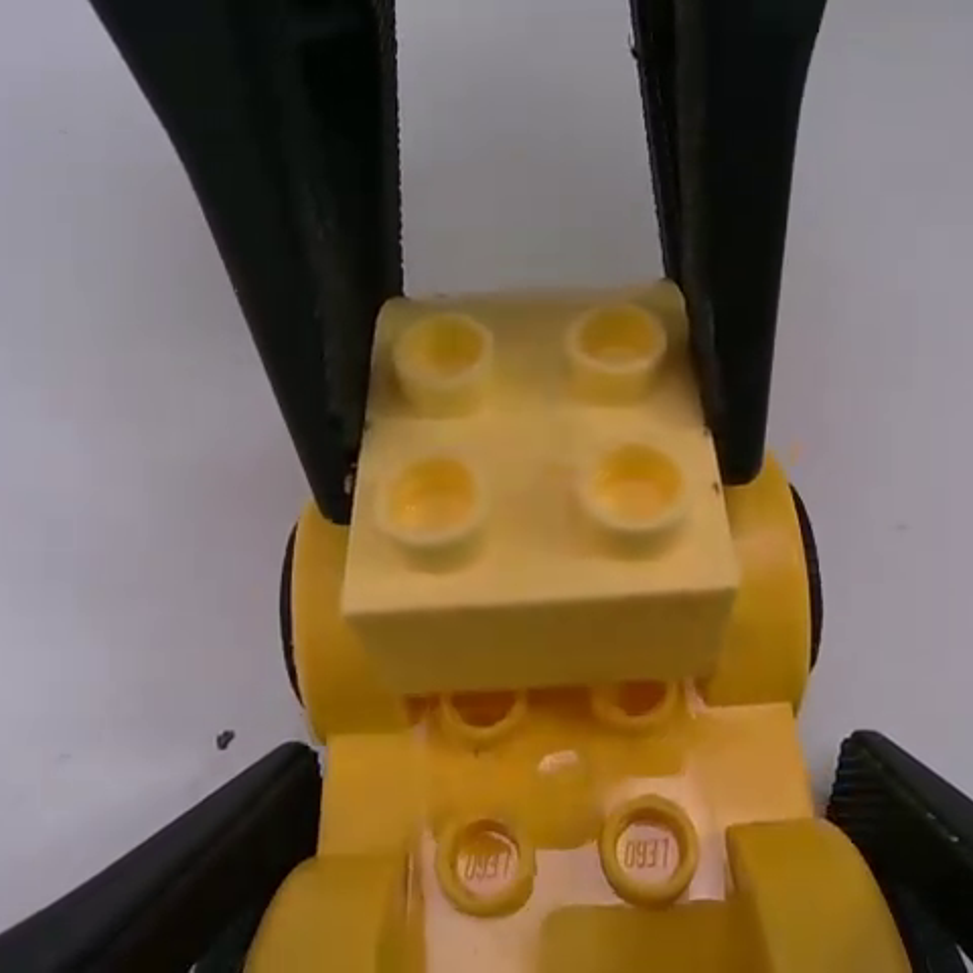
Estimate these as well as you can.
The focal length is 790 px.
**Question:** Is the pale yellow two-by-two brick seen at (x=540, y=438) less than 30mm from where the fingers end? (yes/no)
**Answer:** No

